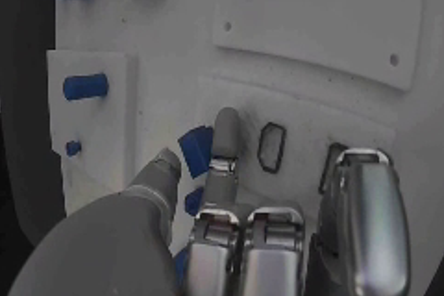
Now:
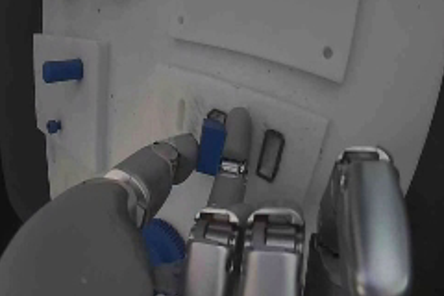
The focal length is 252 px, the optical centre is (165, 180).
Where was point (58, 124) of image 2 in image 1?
[78, 145]
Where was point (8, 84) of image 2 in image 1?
[17, 105]
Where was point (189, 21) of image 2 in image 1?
[238, 27]
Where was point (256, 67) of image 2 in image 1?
[314, 77]
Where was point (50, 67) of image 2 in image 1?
[72, 83]
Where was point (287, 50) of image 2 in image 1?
[351, 58]
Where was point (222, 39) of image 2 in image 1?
[278, 47]
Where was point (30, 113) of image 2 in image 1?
[44, 135]
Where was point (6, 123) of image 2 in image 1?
[16, 146]
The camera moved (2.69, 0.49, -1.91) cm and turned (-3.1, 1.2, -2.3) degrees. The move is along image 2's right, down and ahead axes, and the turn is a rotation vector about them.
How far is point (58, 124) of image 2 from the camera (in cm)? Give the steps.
Same point in image 1: (78, 145)
Lens distortion: too large to triangulate
Estimated depth ≈ 27.6 cm
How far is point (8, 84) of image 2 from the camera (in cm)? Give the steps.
Same point in image 1: (17, 105)
Lens distortion: too large to triangulate
Estimated depth ≈ 44.0 cm
